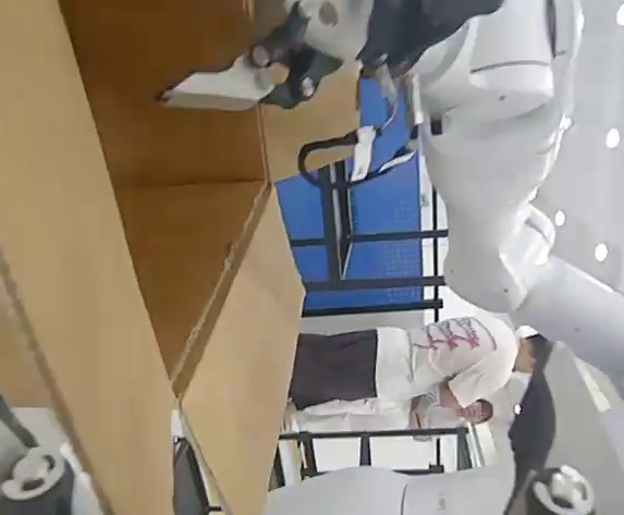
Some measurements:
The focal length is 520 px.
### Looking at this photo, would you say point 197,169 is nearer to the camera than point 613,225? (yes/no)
Yes

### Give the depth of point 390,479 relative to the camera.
21.4 inches.

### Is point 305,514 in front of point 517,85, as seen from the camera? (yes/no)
No

